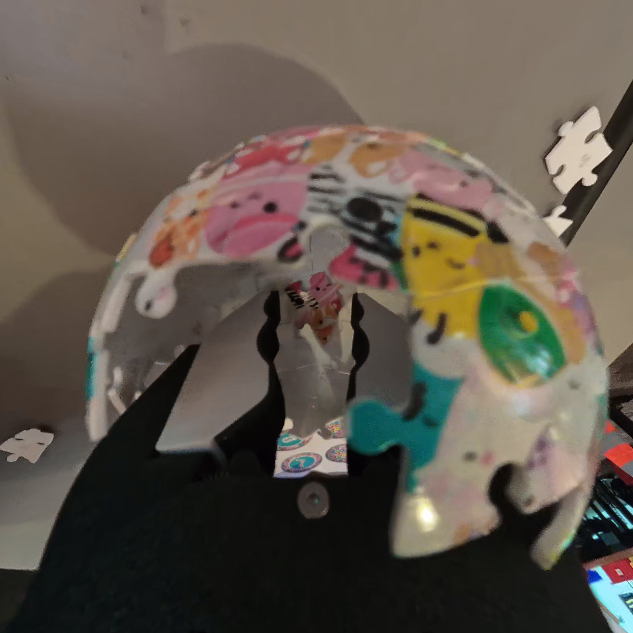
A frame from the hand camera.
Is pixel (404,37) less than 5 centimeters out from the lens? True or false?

False

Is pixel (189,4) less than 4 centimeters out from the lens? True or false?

False

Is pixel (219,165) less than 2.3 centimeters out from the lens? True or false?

False

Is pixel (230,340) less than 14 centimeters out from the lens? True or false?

True

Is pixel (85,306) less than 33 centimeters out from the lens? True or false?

True

